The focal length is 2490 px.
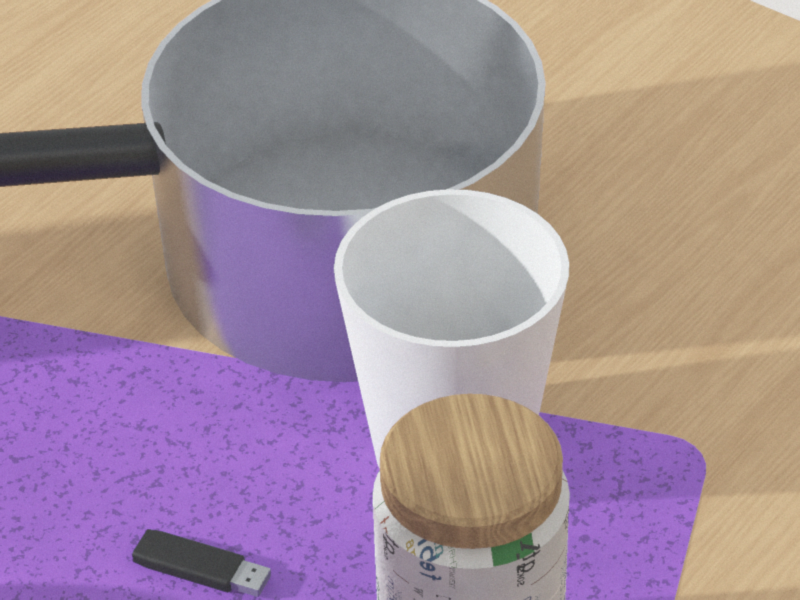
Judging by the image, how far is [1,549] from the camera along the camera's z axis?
0.99 m

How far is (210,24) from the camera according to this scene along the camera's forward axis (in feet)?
3.60

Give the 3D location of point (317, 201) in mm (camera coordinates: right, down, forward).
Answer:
(-38, -45, 1133)

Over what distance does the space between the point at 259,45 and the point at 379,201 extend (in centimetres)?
8.9

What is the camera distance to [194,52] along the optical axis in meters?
1.09

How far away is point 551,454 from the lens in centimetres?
85.0

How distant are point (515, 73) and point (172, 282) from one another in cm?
17.5

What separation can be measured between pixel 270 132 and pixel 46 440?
204 mm

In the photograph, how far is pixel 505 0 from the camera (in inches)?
49.24

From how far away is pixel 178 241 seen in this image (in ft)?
3.44

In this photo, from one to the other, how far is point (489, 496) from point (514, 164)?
0.22 metres

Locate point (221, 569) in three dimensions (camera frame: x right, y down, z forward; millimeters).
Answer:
(-69, 105, 967)

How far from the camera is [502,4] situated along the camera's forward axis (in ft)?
4.10

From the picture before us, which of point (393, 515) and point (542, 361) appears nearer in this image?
point (393, 515)

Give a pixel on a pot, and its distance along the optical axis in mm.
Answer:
(304, 144), 1163 mm

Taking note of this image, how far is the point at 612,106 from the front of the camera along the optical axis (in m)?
1.19

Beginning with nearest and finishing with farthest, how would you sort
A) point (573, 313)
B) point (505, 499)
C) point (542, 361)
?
point (505, 499), point (542, 361), point (573, 313)

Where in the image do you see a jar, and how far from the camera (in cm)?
(471, 504), 83.4 cm

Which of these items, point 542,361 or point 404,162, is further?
point 404,162
